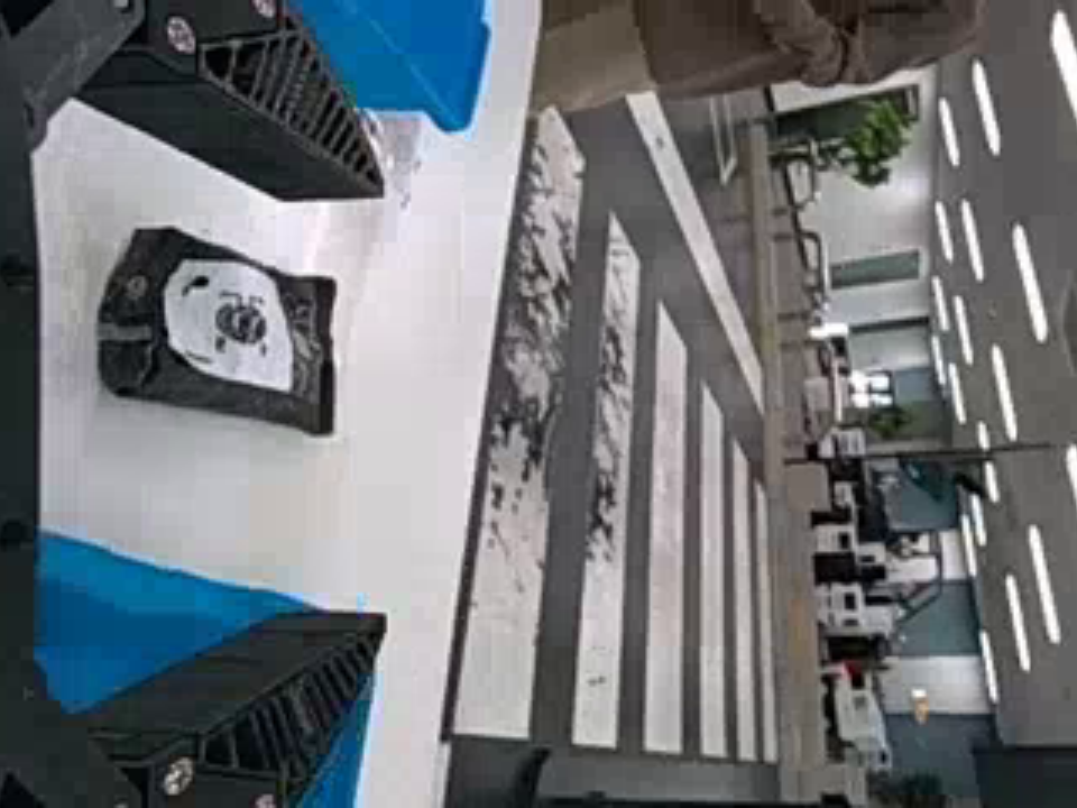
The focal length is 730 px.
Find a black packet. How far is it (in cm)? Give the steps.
Pixel: (217, 328)
Edges: (102, 304), (329, 348)
Span in the image = √((329 - 102)² + (348 - 304)²) = 231 px
Real span ≈ 10.7 cm
Distance from the camera = focal length × real span / span in the image = 730 × 10.7 / 231 = 33.8 cm
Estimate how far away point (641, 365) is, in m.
3.632
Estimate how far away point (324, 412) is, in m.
0.401
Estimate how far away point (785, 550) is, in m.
6.272
